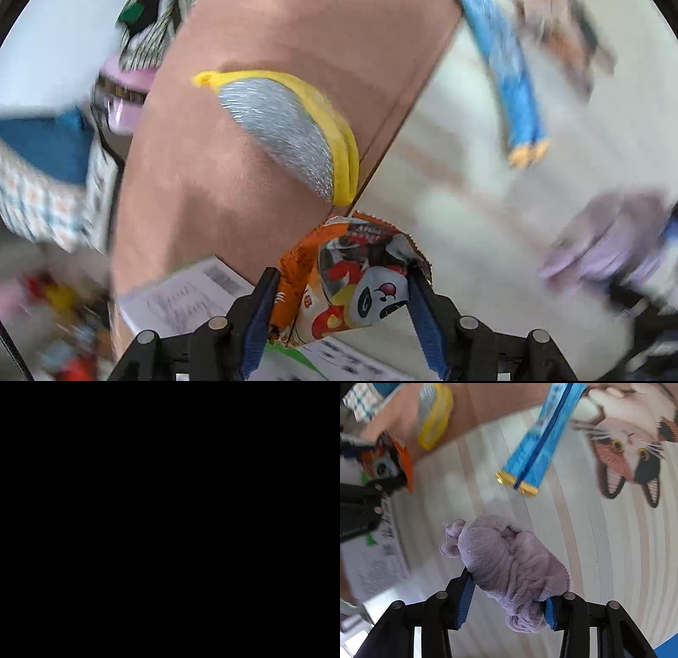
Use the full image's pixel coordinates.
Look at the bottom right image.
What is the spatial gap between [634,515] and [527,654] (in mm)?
250

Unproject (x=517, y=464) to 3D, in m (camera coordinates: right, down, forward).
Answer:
(0.008, -0.056, 0.151)

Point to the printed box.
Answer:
(377, 556)

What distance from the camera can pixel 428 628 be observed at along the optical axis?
0.05 m

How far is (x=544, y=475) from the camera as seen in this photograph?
152 millimetres

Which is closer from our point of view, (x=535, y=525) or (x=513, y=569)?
(x=513, y=569)

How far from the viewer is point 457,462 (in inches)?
6.77

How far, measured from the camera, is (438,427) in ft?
0.54

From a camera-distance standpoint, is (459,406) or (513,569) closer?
(513,569)

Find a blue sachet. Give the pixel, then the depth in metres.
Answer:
(542, 447), 0.144 metres

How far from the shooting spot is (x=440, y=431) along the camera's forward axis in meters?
0.17

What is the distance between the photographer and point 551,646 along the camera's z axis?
0.558 feet

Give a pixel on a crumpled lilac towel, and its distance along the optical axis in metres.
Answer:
[506, 561], 0.096 metres

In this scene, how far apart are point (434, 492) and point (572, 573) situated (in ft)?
0.63

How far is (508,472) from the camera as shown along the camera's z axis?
0.15 meters

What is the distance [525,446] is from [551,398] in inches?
2.82

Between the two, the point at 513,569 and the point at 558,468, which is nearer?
the point at 513,569

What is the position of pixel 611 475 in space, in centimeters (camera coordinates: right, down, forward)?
(11.1, -4.9, 13.6)

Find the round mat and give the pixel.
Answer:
[620, 556]

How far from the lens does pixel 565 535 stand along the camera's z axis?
15.4 centimetres

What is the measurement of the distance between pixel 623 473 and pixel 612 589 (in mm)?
137
